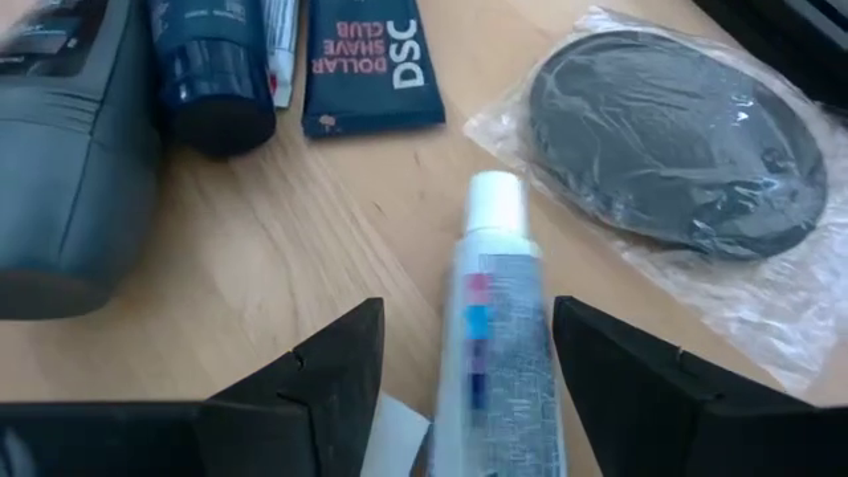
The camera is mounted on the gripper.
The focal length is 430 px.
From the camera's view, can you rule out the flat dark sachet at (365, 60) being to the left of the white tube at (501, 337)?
No.
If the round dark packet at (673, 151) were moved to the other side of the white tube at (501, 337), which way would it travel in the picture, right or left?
Left.
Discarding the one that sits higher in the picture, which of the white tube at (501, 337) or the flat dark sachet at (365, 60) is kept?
The white tube.
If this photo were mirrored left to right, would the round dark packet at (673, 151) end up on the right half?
No.
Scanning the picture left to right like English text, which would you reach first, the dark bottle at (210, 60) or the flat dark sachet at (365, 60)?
The dark bottle.
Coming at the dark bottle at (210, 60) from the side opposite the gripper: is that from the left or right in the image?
Left.
